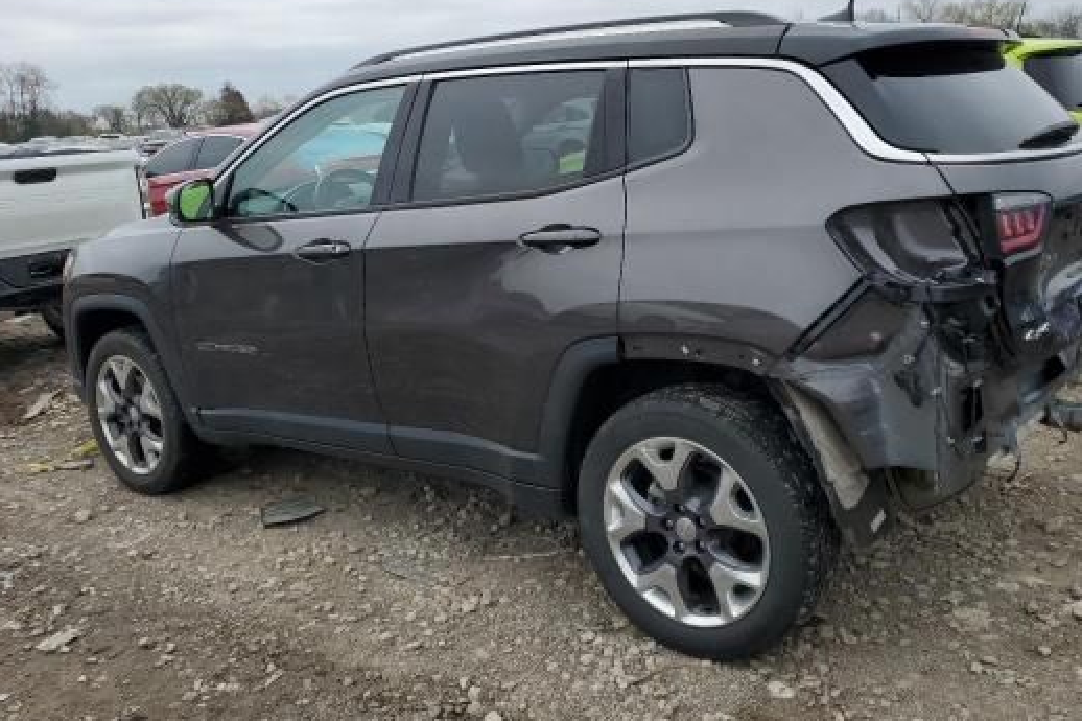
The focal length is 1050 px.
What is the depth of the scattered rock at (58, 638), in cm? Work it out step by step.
Edges: (38, 651), (80, 629)
True size ≈ 16.0 cm
Size in the image = √((80 − 38)² + (651 − 629)²) = 47 px
Distance from the camera = focal length × true size ÷ size in the image = 1050 × 16.0 ÷ 47 = 357.4 cm
